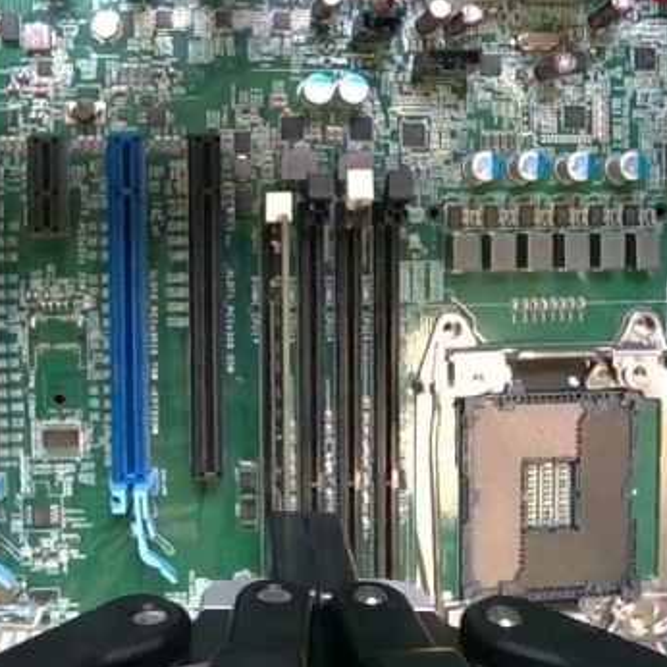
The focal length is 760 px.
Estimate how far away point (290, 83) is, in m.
0.208
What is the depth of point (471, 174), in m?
0.207
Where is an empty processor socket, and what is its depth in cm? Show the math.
Location: (542, 480)
Opposite edges: (469, 496), (629, 496)
Apparent span = 629 - 469 = 160 px
Physical span ~ 4.7 cm
Depth = focal length * physical span / apparent span = 760 * 4.7 / 160 = 22.3 cm
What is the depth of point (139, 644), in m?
0.085
